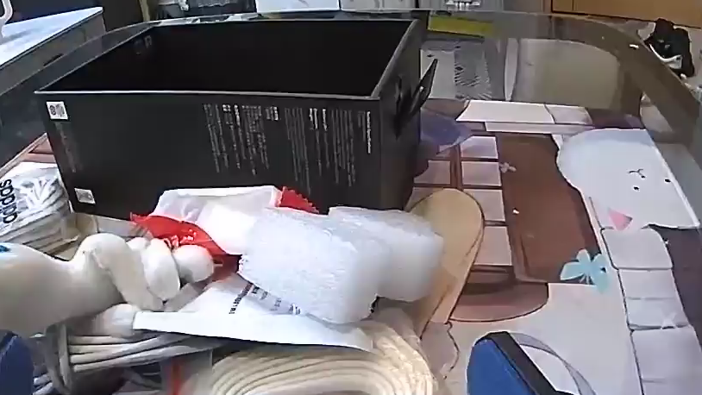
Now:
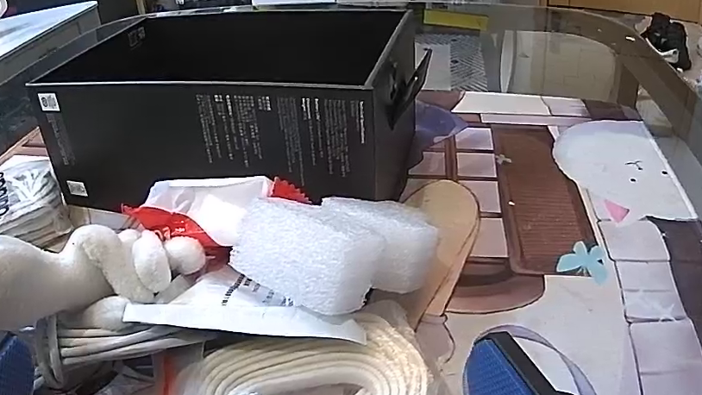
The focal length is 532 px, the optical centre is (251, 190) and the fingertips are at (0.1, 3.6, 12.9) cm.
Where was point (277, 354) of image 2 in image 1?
[284, 362]
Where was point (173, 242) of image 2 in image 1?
[182, 251]
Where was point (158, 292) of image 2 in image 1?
[167, 300]
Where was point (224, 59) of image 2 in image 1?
[230, 69]
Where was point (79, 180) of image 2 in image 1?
[87, 188]
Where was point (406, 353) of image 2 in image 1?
[412, 360]
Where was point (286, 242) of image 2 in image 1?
[294, 252]
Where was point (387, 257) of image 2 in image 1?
[394, 266]
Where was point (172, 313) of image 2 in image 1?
[180, 321]
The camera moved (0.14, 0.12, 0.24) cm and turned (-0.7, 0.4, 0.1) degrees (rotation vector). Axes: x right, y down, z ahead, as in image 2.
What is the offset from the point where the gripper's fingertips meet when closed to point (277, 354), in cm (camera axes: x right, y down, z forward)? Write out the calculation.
Match in image 1: (284, 362)
Lens distortion: small
With the camera's turn undone = (284, 362) rotated by (0.7, -0.4, -0.1) degrees = (280, 355)
Disparity in x = 280 - 277 = 3 px, too small to triangulate
Estimated depth ≈ 15.3 cm
Right of the camera ≈ 0.8 cm
Down from the camera ≈ 4.9 cm
Offset = (right, down, depth) - fingertips = (0.8, 4.9, 15.3) - (0.1, 3.6, 12.9) = (0.7, 1.3, 2.4) cm
Would the fingertips close on that exact spot? no
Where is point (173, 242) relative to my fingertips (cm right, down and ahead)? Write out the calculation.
Match in image 1: (182, 251)
Lens distortion: small
With the camera's turn undone = (182, 251) rotated by (0.7, -0.4, -0.1) degrees = (178, 245)
Disparity in x = 178 - 173 = 5 px, too small to triangulate
Estimated depth ≈ 18.7 cm
Right of the camera = (x - centre x) · depth / focal length = (173 - 251) · 18.7 / 532 = -2.7 cm
Down from the camera = (y - centre y) · depth / focal length = (242 - 190) · 18.7 / 532 = 1.8 cm
Offset = (right, down, depth) - fingertips = (-2.7, 1.8, 18.7) - (0.1, 3.6, 12.9) = (-2.8, -1.8, 5.8) cm
Would the fingertips close on that exact spot? no
